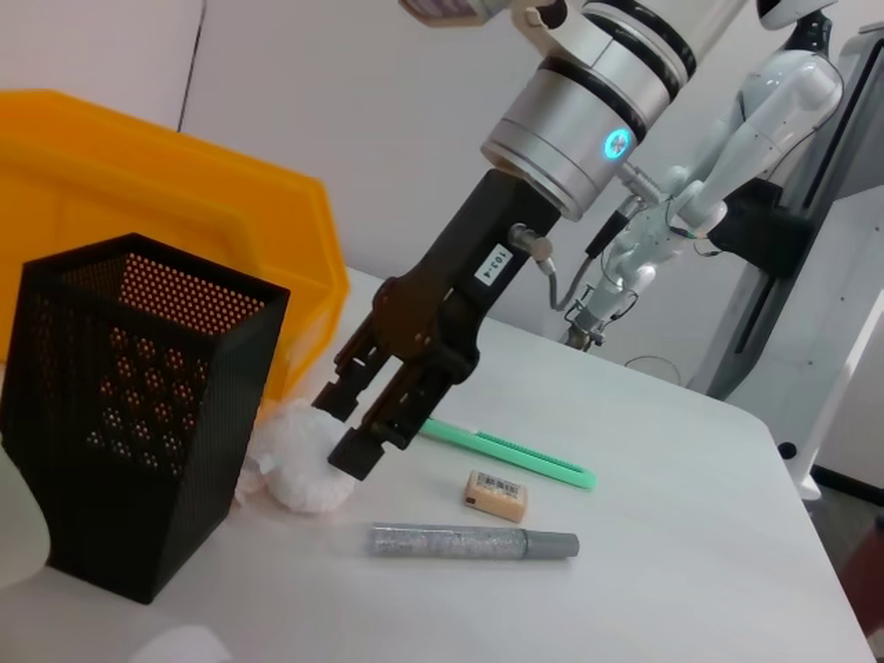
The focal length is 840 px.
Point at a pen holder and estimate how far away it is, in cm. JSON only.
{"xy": [142, 348], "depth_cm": 28.2}
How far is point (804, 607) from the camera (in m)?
0.458
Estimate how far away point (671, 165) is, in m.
2.367
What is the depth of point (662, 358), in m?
2.475
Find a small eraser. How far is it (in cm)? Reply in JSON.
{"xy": [502, 497], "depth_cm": 44.2}
